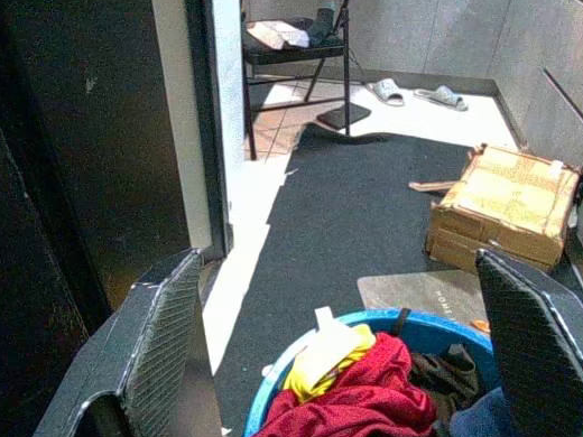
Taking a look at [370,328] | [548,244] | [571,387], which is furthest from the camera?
[548,244]

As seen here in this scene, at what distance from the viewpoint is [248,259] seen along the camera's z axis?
1.271m

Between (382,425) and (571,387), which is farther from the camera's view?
(382,425)

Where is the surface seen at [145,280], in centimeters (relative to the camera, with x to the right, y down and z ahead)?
(-2.9, 1.2, 9.2)

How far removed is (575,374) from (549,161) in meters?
1.398

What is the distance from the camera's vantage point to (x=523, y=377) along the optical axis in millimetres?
88

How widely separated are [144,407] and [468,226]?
1.187 meters

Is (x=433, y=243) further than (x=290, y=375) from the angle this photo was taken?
Yes

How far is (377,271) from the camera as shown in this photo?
1250 mm

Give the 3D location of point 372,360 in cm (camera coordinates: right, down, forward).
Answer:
(8.0, 13.9, 45.6)

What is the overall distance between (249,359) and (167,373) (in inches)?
38.79

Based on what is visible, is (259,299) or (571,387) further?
(259,299)

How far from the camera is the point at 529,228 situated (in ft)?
3.625

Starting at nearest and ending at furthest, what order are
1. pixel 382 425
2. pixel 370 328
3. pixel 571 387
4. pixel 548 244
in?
pixel 571 387 → pixel 382 425 → pixel 370 328 → pixel 548 244

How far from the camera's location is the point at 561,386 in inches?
2.96

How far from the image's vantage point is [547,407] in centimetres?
7.9

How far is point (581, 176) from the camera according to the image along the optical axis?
1.257 m

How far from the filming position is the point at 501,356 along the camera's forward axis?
99mm

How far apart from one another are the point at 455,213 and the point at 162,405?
1.164 meters

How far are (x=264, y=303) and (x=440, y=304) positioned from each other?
0.440 m

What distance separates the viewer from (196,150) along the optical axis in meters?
1.044

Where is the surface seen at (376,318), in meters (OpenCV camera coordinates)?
(0.095, 0.113, 0.522)

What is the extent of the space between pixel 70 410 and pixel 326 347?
1.377 feet
